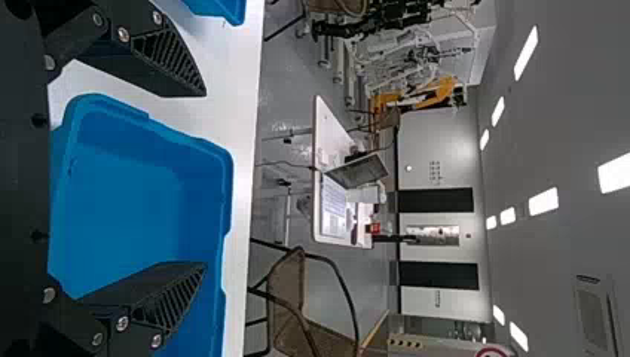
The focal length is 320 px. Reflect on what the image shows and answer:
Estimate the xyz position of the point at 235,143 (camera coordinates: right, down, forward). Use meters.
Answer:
(-0.163, -0.066, 0.628)

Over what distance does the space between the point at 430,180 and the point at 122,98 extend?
796.0 cm

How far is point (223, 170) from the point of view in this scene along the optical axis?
0.48 m

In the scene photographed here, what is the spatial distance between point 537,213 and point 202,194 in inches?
211.71

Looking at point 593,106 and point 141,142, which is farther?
point 593,106

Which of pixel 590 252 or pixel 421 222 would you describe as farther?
pixel 421 222

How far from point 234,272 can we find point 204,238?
6.74 inches

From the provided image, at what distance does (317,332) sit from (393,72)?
180.38 inches

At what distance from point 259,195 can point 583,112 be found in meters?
3.76

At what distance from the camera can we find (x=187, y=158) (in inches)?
17.40

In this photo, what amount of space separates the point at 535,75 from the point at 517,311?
156.01 inches

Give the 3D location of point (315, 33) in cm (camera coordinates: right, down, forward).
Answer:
(-3.9, -151.7, 339.3)

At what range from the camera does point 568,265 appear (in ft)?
12.51

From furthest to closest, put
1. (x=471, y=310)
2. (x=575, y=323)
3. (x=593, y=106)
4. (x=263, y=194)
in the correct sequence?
(x=471, y=310) > (x=575, y=323) > (x=593, y=106) > (x=263, y=194)

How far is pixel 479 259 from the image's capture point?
7.34m

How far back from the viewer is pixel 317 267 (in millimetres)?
3489

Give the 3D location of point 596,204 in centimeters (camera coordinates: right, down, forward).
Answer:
(277.2, 27.3, 319.7)

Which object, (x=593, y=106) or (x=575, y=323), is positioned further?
(x=575, y=323)

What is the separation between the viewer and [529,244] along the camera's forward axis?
5.01 meters

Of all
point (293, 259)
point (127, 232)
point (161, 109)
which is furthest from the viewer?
point (293, 259)

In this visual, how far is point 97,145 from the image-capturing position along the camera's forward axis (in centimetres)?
36.3

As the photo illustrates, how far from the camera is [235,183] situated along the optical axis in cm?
62.2

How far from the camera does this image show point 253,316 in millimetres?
2095
